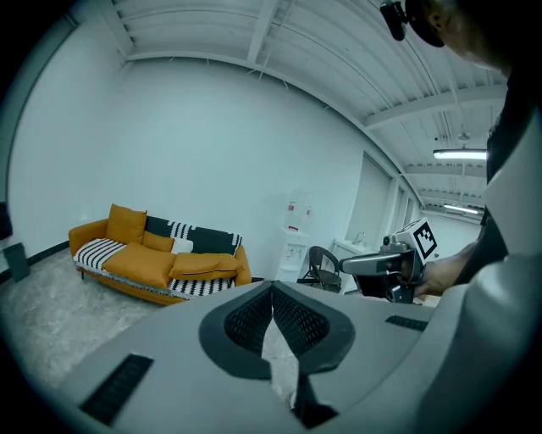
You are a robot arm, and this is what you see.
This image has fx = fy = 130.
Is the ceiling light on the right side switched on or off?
Switched on

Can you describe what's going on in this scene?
This is a wide, fisheye view of a bright room with white walls and a white beamed ceiling. A mustard-coloured couch with cushions and striped covers sits against the far wall, with a dark chair further right. A person stands at the right edge near a handheld device carrying a black-and-white marker, and dark gripper jaws show in the foreground.

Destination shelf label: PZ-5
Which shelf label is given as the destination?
The destination shelf label is PZ-5.

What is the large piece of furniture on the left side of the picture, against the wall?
It is a mustard-yellow sofa with cushions and striped covers.

Distance, the spot at pixel (295, 192) to the sofa located at (157, 258)? [m]
~1.45 m

